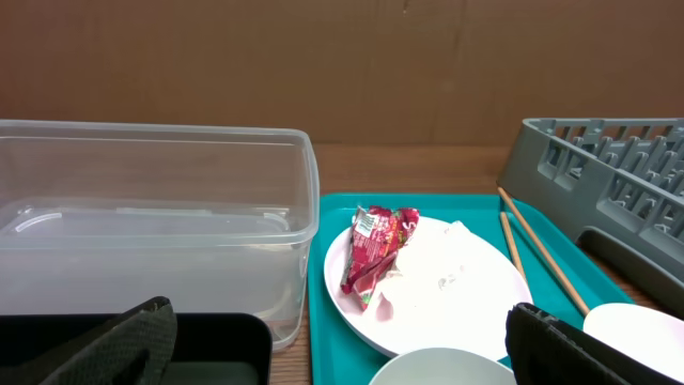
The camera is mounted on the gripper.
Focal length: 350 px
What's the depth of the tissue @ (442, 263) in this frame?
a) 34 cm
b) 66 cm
a)
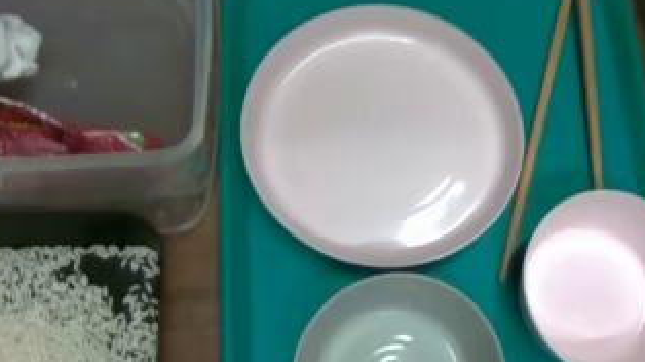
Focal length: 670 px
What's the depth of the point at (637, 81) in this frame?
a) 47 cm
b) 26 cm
a)
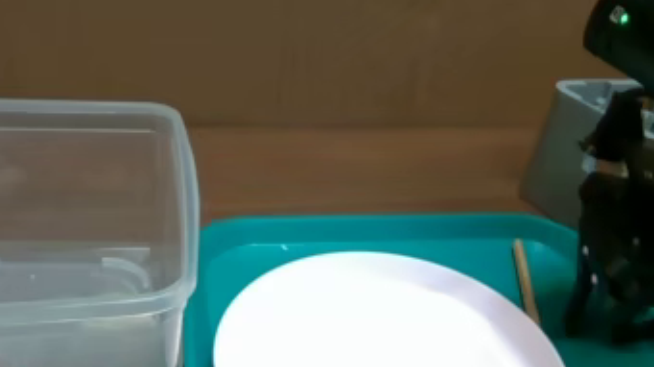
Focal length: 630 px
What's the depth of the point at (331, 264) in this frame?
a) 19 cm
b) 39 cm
b)
